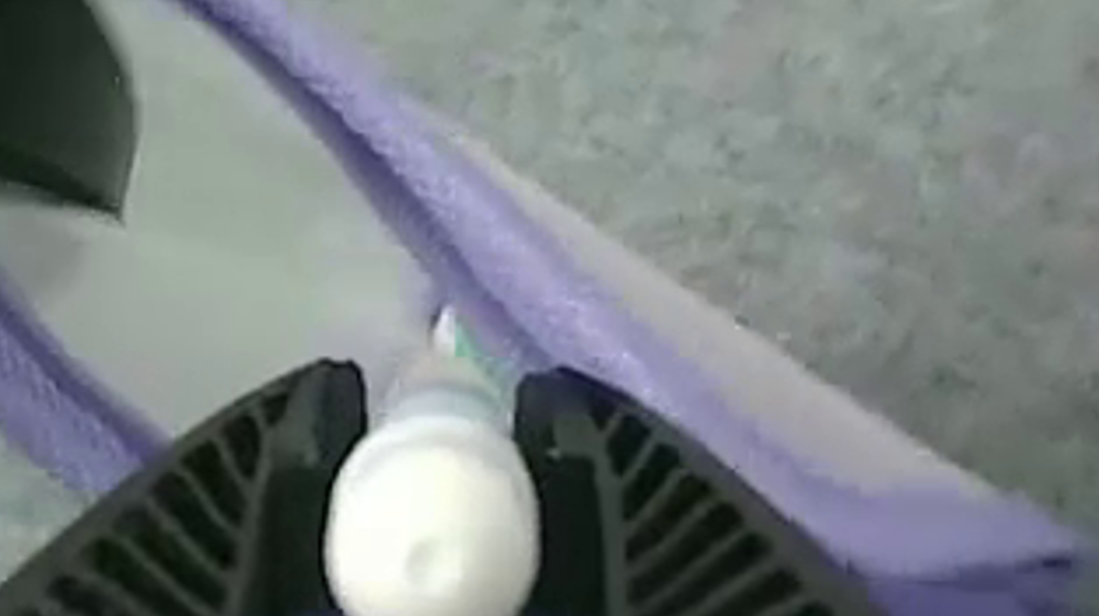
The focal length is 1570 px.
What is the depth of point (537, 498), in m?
0.117
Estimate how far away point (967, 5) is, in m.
0.407
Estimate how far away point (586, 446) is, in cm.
11.8
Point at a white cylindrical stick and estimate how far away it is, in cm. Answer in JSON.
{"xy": [435, 533], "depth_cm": 10.7}
